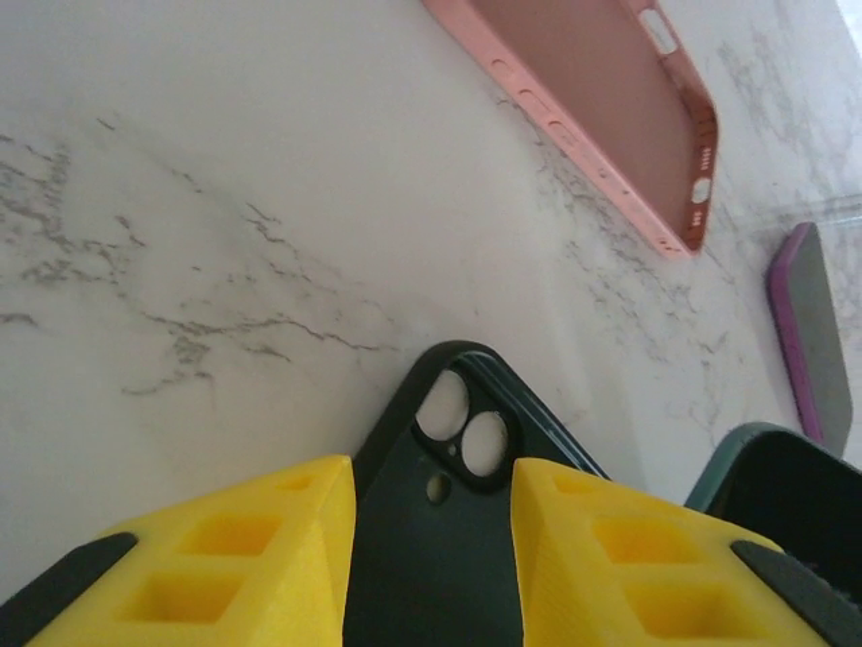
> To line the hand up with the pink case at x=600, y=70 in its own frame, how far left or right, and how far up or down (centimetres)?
Right 5.4 centimetres / up 5.9 centimetres.
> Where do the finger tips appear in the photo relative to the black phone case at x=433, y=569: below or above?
Above.
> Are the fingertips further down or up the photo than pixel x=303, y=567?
Up.
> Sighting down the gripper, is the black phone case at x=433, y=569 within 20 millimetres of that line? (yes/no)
No.
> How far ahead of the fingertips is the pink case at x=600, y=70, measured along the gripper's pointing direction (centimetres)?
12.8 centimetres.
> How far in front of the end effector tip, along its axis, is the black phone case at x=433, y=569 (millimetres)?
7 millimetres.
